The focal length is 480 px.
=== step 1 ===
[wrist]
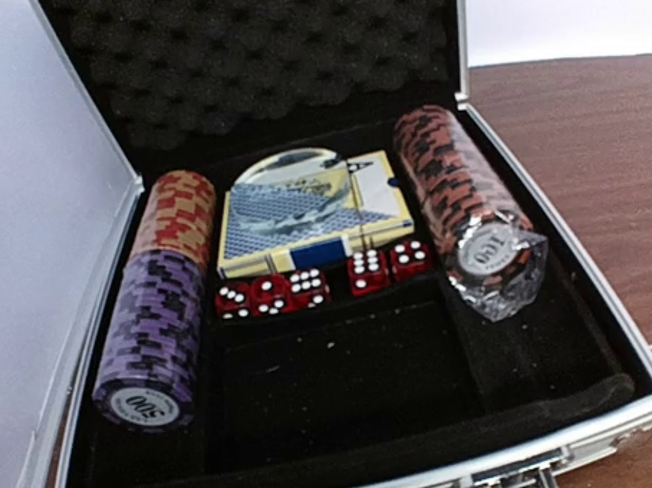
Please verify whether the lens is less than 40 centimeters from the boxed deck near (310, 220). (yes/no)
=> yes
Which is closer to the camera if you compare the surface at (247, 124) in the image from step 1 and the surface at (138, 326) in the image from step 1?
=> Comparing the surface at (247, 124) in the image from step 1 with the surface at (138, 326) in the image from step 1, the nearer to the camera is the surface at (138, 326) in the image from step 1.
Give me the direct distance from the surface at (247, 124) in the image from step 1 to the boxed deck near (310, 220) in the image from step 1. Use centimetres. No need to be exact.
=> The vector from the surface at (247, 124) in the image from step 1 to the boxed deck near (310, 220) in the image from step 1 has a length of 9 centimeters.
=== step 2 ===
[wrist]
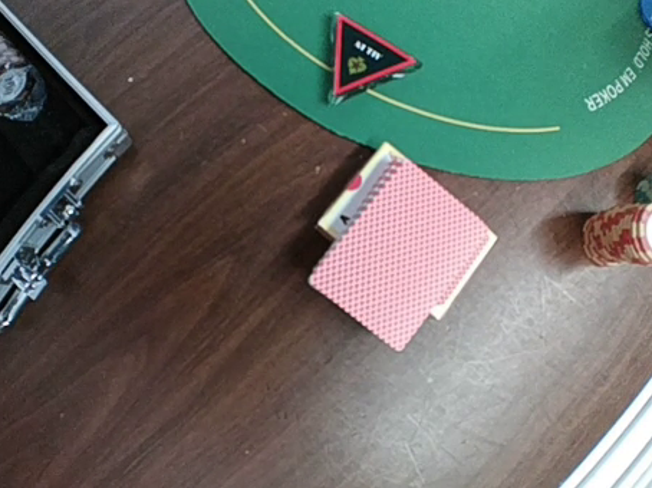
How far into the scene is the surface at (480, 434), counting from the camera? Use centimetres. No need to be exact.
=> From the lens, the surface at (480, 434) is about 29 centimeters away.
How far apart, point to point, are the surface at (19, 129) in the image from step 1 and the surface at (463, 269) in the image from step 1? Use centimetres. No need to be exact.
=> Straight-line distance, the surface at (19, 129) in the image from step 1 to the surface at (463, 269) in the image from step 1: 32 centimeters.
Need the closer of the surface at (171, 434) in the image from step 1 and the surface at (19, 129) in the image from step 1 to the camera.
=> Of the surface at (171, 434) in the image from step 1 and the surface at (19, 129) in the image from step 1, the lower depth value goes to the surface at (171, 434) in the image from step 1.
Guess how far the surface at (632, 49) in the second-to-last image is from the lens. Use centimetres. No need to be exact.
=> The surface at (632, 49) in the second-to-last image sits 39 centimeters from the camera.
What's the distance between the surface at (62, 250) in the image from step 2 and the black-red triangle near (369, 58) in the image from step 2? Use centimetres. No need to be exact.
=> distance from the surface at (62, 250) in the image from step 2 to the black-red triangle near (369, 58) in the image from step 2 is roughly 23 centimeters
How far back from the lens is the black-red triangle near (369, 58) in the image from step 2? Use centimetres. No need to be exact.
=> The black-red triangle near (369, 58) in the image from step 2 has a depth from the camera of 30 centimeters.
